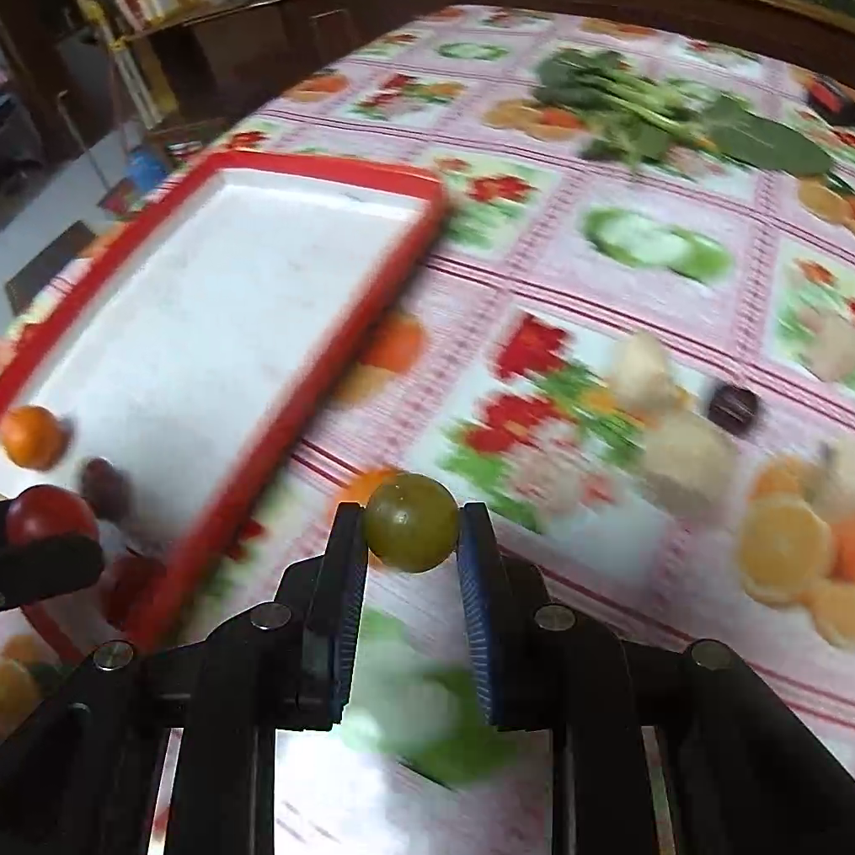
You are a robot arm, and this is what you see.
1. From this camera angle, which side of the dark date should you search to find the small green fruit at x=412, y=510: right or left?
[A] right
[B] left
B
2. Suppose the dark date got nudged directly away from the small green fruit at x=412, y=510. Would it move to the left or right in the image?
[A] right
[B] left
A
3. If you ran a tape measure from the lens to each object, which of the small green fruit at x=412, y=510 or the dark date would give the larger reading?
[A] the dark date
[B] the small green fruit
A
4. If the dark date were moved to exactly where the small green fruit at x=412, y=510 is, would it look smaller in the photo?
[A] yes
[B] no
B
